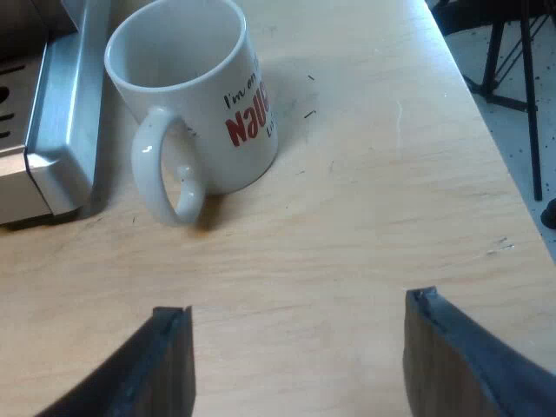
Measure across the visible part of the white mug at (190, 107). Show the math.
True size ≈ 7.8 cm
Edges: (137, 121), (265, 88)
Size in pixels = √((265 − 137)² + (121 − 88)²) = 132 px
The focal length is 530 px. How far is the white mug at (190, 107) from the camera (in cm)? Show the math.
Distance from the camera = focal length × true size / size in pixels = 530 × 7.8 / 132 = 31.3 cm
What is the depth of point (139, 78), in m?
0.325
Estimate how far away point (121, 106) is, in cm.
41.8
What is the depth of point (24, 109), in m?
0.343
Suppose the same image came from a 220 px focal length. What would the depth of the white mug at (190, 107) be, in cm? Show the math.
Distance from the camera = focal length × true size / size in pixels = 220 × 7.8 / 132 = 13.0 cm
